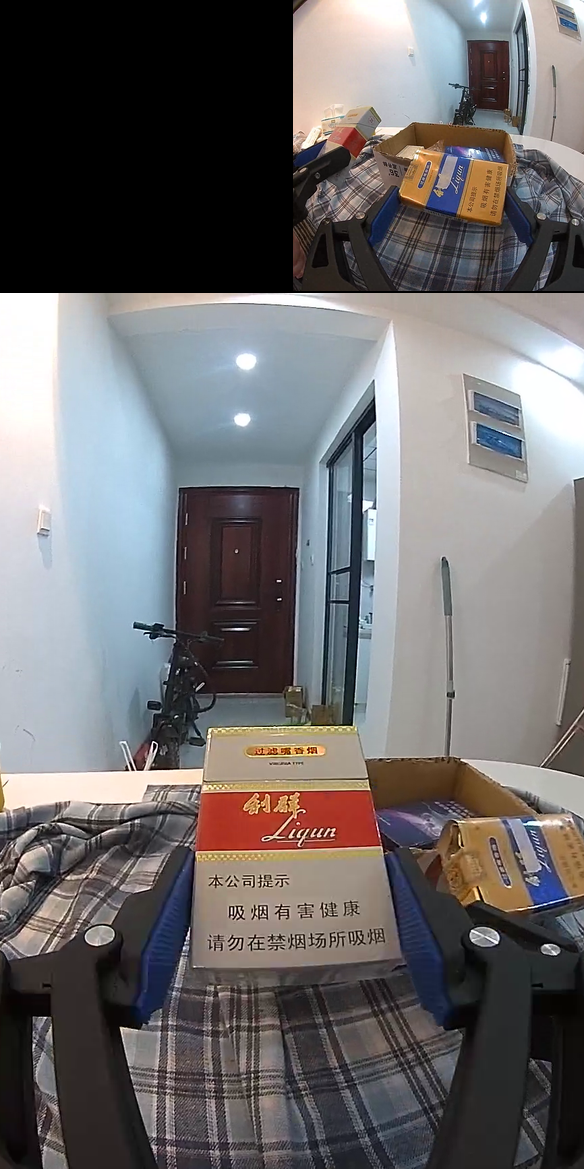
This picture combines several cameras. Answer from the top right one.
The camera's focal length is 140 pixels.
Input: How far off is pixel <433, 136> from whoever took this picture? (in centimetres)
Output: Looks like 29.6 cm.
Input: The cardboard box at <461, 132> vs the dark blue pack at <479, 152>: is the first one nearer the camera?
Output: no
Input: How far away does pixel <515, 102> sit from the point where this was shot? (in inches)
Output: It's 104.4 in away.
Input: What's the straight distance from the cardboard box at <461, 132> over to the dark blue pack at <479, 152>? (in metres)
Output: Looks like 0.064 m.
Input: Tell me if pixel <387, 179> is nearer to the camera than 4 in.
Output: no
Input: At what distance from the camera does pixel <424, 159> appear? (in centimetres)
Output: I'd say 12.2 cm.
